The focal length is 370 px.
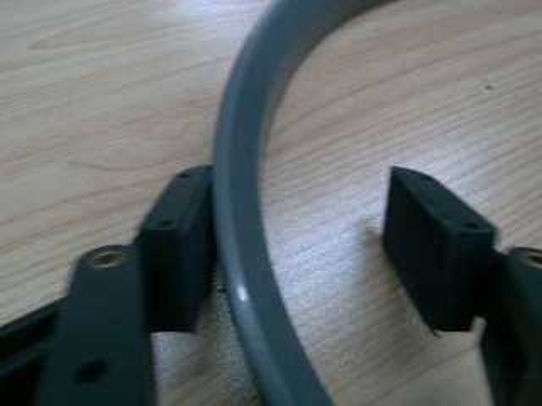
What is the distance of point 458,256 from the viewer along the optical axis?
7.0 centimetres

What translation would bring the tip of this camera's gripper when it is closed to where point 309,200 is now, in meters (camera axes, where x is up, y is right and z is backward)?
(-0.004, 0.005, -0.007)

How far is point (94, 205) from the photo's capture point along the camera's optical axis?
0.375 feet

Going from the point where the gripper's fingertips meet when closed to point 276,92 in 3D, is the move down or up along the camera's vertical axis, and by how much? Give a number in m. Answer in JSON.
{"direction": "up", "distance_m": 0.032}

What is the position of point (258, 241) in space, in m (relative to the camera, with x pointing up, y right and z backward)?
(-0.009, -0.003, -0.086)

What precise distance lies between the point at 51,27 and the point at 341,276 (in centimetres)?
15.2

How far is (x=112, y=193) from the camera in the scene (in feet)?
0.381

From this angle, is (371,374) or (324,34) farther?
(324,34)

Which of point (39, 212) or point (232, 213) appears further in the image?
point (39, 212)

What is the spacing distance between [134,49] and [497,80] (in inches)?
5.59

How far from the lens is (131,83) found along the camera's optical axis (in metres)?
0.138

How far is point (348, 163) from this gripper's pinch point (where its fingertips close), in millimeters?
25

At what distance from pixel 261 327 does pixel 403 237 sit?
3.9 centimetres

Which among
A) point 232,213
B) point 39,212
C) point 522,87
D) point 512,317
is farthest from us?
point 522,87

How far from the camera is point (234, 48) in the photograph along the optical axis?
147 mm

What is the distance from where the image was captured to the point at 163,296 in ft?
0.241

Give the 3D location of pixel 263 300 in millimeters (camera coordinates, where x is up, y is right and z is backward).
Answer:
(-21, -2, -78)

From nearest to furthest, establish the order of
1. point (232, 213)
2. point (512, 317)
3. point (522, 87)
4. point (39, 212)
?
point (512, 317) < point (232, 213) < point (39, 212) < point (522, 87)

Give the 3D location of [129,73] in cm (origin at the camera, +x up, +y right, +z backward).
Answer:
(4.9, -5.4, -14.0)

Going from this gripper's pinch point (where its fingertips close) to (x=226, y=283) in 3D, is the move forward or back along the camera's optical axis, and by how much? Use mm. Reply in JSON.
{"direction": "back", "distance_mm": 29}

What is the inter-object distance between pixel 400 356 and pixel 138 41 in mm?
147

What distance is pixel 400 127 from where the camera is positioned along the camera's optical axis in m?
0.128

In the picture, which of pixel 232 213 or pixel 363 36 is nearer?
pixel 232 213

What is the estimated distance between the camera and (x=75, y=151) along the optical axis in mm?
123

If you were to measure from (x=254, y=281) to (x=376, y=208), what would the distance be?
52 millimetres

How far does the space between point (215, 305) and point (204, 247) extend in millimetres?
21

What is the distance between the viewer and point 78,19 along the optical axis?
15.4 centimetres
